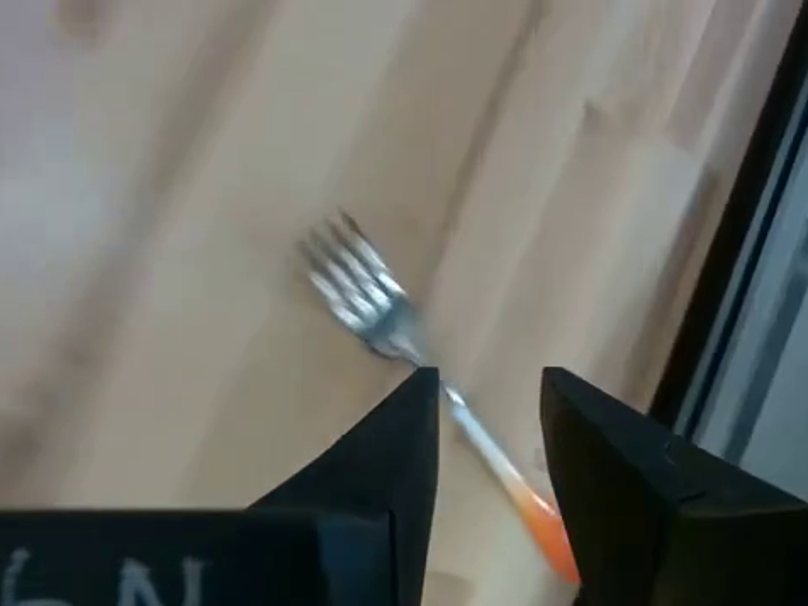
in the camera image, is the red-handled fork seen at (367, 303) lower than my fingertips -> No.
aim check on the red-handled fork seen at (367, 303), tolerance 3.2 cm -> no
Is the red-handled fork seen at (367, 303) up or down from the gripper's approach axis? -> For pointing at the red-handled fork seen at (367, 303), the required vertical shift in the gripper frame is down.
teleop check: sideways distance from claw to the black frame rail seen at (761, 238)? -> The off-center distance of the black frame rail seen at (761, 238) from the gripper centerline is 15.5 cm right.
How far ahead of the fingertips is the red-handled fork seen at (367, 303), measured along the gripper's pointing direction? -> Moving straight along its axis, the tool tip reaches the level of the red-handled fork seen at (367, 303) after 11.3 cm.
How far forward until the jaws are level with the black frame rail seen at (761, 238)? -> The black frame rail seen at (761, 238) lies ahead of the gripper tips, along the gripper axis, by 19.3 cm.
